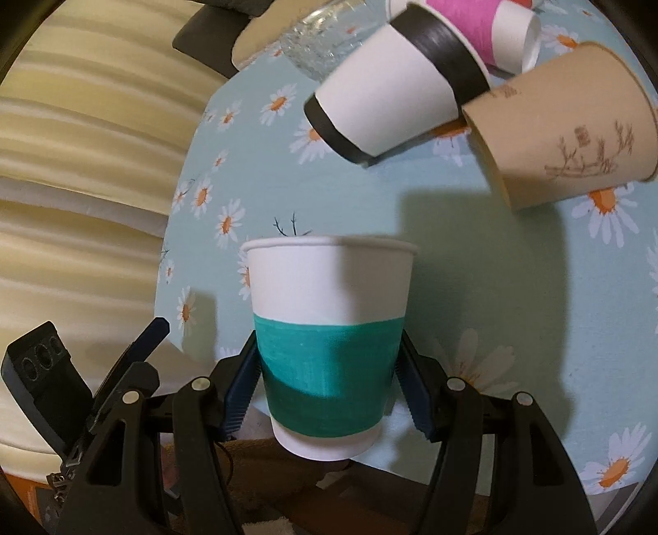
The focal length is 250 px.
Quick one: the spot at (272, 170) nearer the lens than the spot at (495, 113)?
no
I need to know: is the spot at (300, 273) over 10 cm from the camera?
no
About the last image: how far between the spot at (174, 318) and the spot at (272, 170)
around 25 cm
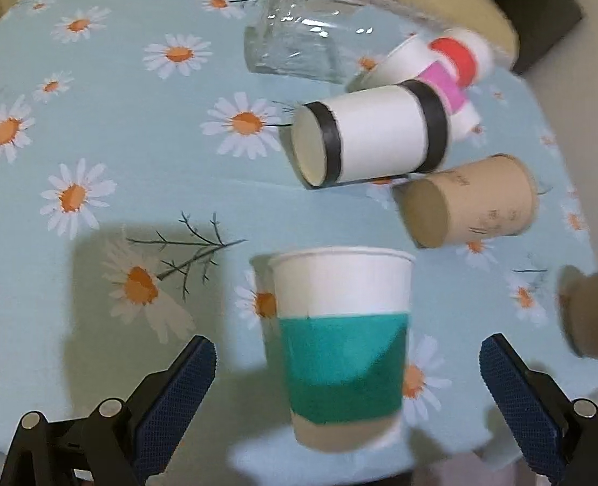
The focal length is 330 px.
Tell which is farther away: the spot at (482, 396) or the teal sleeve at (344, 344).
the spot at (482, 396)
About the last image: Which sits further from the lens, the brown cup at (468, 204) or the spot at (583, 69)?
the spot at (583, 69)
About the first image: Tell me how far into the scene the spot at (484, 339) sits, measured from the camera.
around 10 cm
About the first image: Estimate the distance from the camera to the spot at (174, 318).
around 31 cm
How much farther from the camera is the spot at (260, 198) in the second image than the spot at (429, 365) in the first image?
13 cm
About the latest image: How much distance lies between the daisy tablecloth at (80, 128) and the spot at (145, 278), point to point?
around 12 cm
